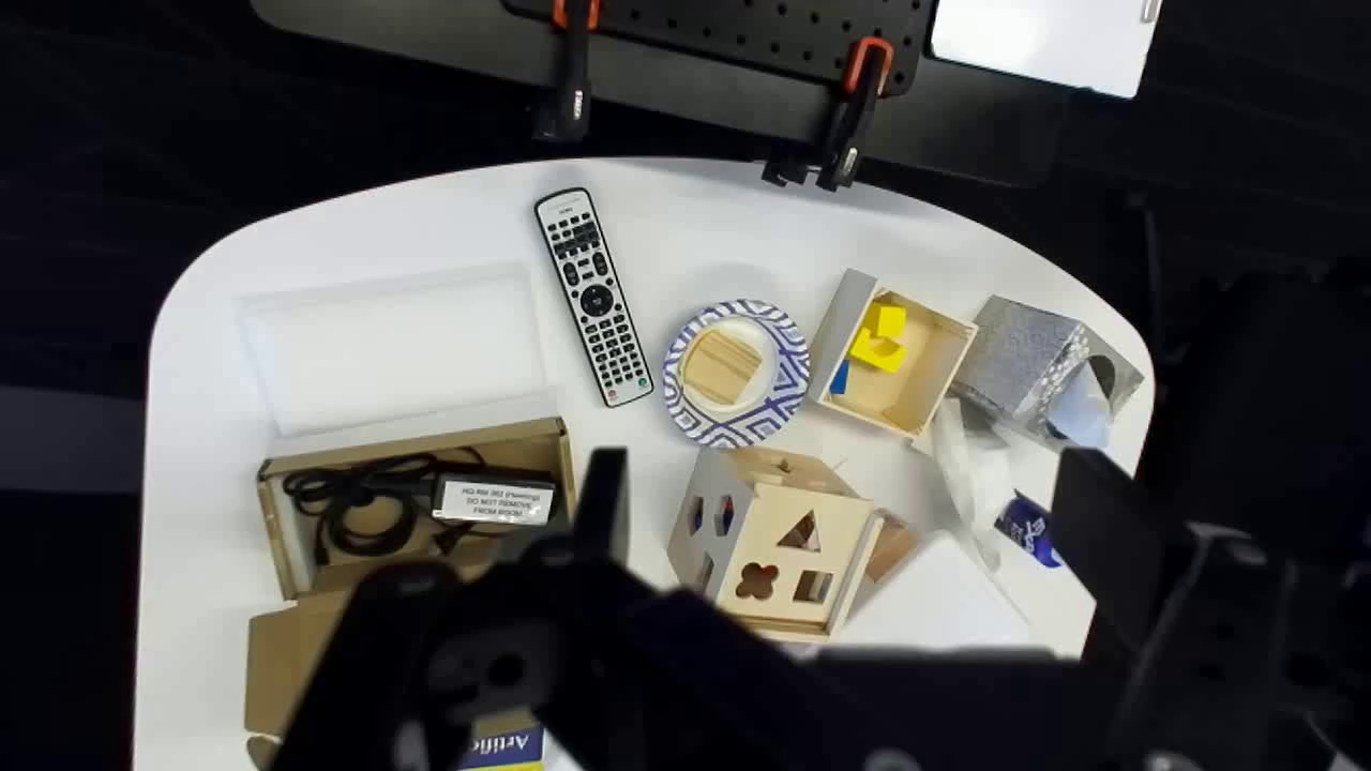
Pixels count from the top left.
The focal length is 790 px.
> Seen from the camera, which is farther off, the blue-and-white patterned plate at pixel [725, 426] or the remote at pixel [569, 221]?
blue-and-white patterned plate
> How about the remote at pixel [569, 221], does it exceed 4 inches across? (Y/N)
N.
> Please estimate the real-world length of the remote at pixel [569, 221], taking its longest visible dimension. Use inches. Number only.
8.1
